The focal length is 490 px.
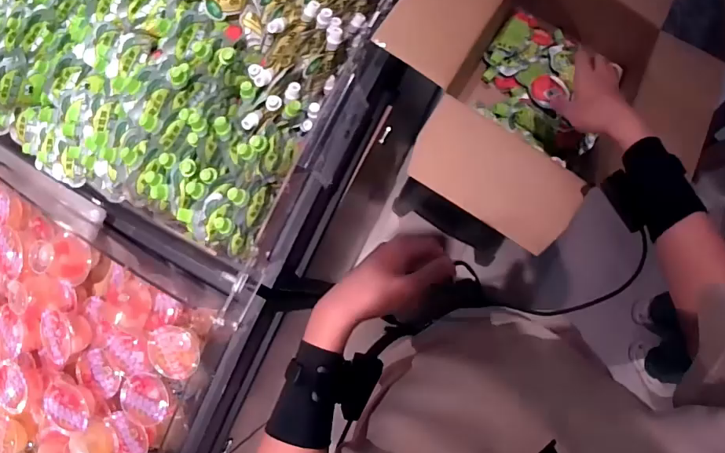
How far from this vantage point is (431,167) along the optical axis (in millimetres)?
629

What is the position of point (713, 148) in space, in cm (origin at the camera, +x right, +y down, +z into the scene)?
(129.4, -29.1, 142.7)

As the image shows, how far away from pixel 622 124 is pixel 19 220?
0.81 m

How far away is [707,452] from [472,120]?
0.52 metres

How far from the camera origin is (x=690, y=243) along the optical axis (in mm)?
379

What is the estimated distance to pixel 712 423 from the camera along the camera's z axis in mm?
177

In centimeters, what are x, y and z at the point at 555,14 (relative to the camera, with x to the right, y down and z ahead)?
(34.0, -37.8, 75.0)

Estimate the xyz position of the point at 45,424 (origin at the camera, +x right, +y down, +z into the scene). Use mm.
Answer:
(-469, 288, 555)

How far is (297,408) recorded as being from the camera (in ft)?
1.46

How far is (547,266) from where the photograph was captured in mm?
1544

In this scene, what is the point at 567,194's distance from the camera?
0.60m

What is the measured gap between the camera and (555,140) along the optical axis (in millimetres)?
737

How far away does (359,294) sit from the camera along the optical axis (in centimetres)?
47.6

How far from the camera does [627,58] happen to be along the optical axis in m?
0.76
